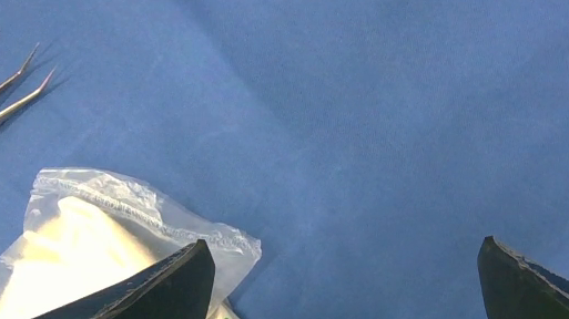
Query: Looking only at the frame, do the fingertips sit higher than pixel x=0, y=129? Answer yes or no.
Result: No.
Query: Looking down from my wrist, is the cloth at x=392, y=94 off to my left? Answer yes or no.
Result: no
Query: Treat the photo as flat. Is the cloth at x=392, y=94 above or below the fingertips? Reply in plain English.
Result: In the photo, the cloth at x=392, y=94 is above the fingertips.
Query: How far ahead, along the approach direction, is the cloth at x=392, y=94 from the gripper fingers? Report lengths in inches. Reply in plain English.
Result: The gripper's remaining advance to be level with the cloth at x=392, y=94 is 4.0 inches.
